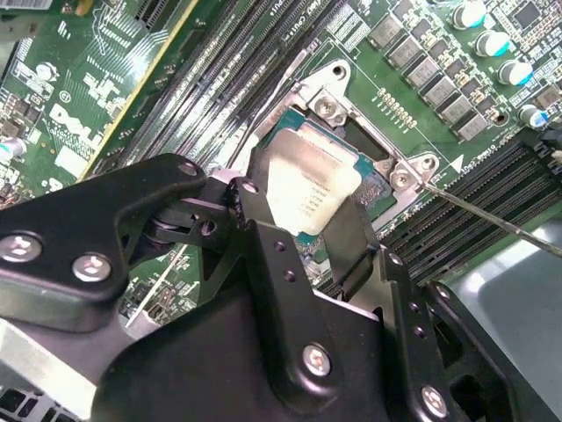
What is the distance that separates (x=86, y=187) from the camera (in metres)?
0.080

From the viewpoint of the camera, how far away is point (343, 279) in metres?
0.132

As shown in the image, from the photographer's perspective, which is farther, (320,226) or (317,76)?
(320,226)

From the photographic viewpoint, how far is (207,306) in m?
0.074

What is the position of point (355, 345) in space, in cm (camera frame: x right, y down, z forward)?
(1.8, 3.2, 8.2)

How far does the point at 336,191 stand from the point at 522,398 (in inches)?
3.70

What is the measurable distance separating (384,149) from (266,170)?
5.3cm

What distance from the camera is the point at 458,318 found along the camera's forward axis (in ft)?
0.355

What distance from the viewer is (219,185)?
12.1cm

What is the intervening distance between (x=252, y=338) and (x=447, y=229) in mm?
129

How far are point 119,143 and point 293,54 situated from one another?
0.080m

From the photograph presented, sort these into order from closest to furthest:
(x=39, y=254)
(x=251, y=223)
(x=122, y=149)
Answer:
1. (x=39, y=254)
2. (x=251, y=223)
3. (x=122, y=149)

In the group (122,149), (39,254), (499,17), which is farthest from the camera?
(122,149)

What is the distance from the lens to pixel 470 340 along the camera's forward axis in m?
0.103

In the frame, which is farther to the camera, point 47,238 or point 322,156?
point 322,156

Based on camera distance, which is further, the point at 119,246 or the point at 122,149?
the point at 122,149

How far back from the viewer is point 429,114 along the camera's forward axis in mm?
144

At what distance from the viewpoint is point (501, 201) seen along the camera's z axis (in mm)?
157

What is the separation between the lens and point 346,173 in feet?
0.490

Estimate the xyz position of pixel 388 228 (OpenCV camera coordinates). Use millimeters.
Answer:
(53, 10, 171)

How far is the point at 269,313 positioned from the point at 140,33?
127 millimetres

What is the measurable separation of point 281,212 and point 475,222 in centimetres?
9.2

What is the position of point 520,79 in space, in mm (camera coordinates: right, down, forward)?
(89, -48, 127)
